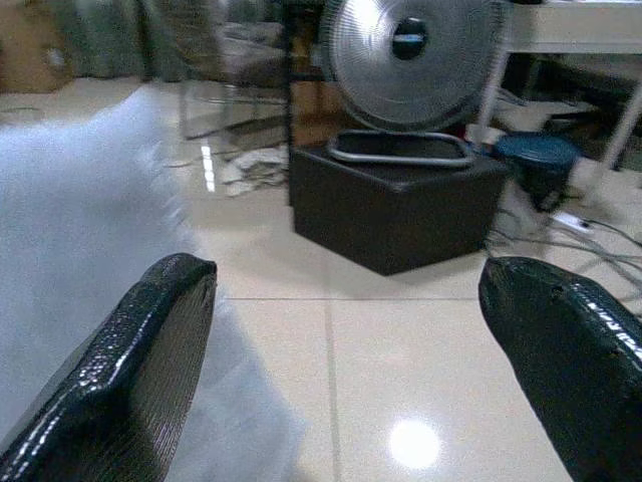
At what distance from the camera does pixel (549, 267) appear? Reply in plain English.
The camera sees pixel (549, 267) at a depth of 8.5 centimetres.
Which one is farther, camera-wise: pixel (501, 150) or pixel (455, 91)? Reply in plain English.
Of the two, pixel (501, 150) and pixel (455, 91), the farther is pixel (501, 150).
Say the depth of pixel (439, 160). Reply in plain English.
Pixel (439, 160) lies at roughly 106.9 centimetres from the camera.
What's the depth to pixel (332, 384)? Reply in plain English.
Relative to the camera, pixel (332, 384) sits at a depth of 91.1 centimetres.
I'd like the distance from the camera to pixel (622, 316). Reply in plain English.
Seen from the camera, pixel (622, 316) lies at a depth of 6.8 centimetres.
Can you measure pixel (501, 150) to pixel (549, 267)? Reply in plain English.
Going straight from pixel (501, 150) to pixel (549, 267) covers 127.2 centimetres.
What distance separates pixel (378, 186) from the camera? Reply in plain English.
Measured from the camera, pixel (378, 186) is 103.6 centimetres away.
